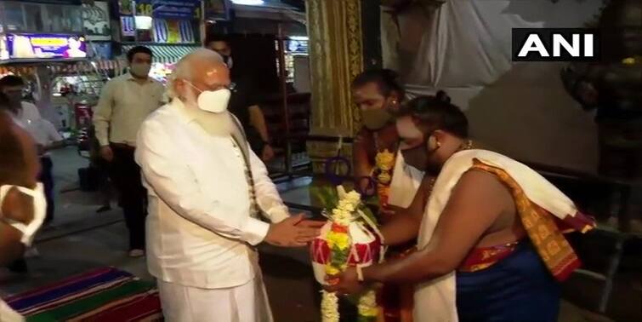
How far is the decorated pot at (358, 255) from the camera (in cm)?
217.2
